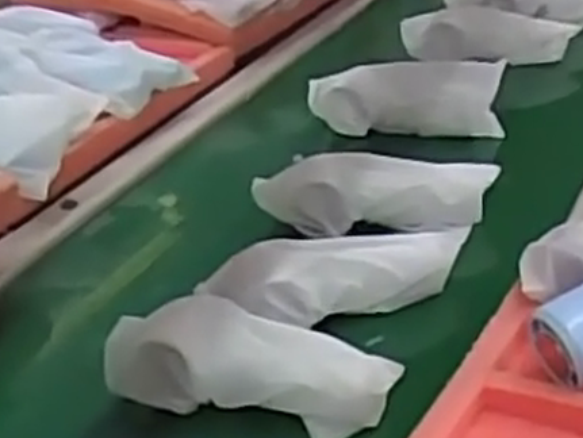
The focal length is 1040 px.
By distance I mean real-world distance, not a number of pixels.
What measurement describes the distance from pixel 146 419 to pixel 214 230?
479 millimetres

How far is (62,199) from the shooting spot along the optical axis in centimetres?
95.8

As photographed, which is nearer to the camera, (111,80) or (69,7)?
(111,80)

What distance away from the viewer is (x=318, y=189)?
32.98 inches

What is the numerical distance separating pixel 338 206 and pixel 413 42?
39.6 cm

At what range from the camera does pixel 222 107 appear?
113.5cm

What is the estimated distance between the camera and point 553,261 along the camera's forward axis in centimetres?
67.1

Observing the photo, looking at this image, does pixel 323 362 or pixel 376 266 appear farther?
pixel 376 266

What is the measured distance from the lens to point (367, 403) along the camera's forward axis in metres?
0.635

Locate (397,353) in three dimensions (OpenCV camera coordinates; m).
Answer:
(0.079, 0.101, 0.785)

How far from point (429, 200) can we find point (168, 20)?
0.502 m

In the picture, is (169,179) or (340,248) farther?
(169,179)

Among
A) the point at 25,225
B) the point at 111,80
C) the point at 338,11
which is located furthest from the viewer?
the point at 338,11

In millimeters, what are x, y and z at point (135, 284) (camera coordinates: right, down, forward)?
(-149, 63, 1022)

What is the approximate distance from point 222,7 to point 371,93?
0.263 meters

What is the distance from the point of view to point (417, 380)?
798 mm

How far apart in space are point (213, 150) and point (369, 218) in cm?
44.4

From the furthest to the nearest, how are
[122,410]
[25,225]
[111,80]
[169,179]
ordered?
[169,179] → [111,80] → [25,225] → [122,410]

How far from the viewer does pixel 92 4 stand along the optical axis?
127.3cm

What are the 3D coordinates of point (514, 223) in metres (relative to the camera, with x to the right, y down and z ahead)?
(0.231, 0.005, 1.068)

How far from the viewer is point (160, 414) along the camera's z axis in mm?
692

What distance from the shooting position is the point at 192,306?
0.702m

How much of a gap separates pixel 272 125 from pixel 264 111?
0.077ft
